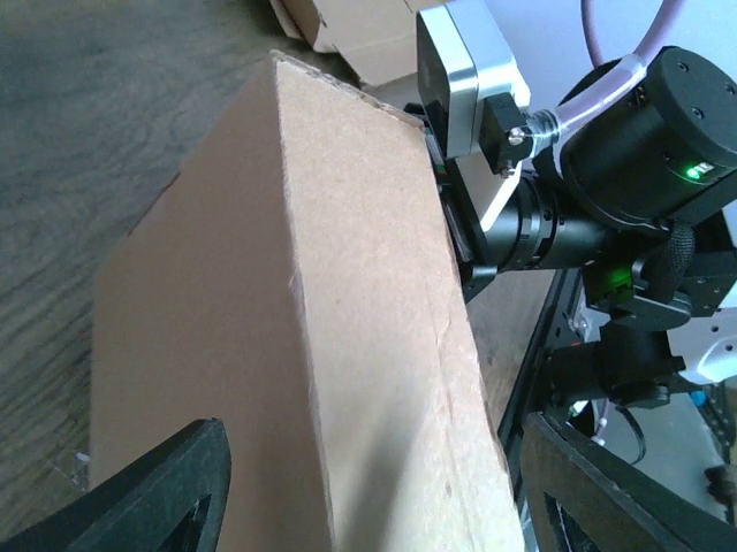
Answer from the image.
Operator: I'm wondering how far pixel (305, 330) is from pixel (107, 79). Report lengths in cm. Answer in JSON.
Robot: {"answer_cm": 30.0}
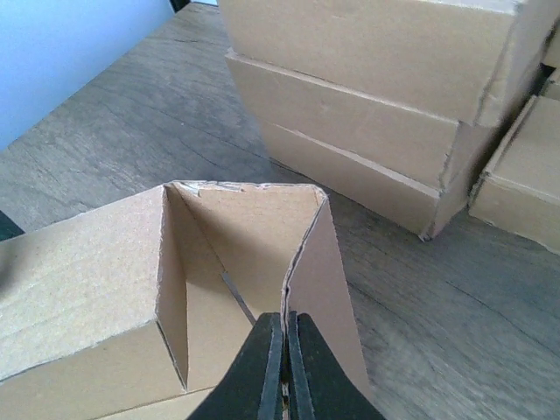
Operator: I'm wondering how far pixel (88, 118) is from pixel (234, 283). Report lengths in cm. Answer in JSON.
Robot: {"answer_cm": 44.2}
